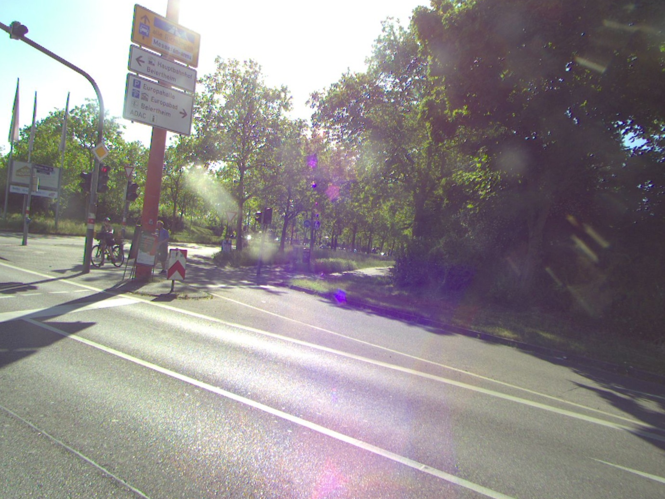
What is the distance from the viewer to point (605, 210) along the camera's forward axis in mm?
16004

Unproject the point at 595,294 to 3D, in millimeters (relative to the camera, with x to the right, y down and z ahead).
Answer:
(7017, 1166, 12933)

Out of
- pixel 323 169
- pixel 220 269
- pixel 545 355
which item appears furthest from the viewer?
pixel 323 169

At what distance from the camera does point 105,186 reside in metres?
13.2

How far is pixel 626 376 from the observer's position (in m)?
9.18

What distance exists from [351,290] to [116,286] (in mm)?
8535

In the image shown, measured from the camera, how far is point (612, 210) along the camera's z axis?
50.8 feet

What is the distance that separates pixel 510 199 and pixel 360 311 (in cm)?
497

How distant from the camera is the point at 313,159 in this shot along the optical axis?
3318cm

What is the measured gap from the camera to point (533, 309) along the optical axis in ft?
44.8

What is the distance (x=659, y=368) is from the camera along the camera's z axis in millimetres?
9215

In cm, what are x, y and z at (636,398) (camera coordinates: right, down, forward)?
(458, 216, 730)

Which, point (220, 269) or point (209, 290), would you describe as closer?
point (209, 290)

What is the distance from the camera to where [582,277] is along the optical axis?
13481 millimetres

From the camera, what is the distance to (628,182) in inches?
565

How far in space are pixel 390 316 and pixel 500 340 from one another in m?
3.26

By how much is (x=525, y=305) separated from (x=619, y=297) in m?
2.34

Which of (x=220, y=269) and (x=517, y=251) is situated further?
(x=220, y=269)

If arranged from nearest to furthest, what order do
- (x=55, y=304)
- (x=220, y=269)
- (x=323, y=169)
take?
1. (x=55, y=304)
2. (x=220, y=269)
3. (x=323, y=169)

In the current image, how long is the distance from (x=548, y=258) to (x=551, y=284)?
5.78 ft

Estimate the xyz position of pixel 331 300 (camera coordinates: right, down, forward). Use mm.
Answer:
(-56, 1578, 15316)

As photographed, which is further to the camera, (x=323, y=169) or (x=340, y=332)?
(x=323, y=169)

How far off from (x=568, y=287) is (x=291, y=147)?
77.2 feet
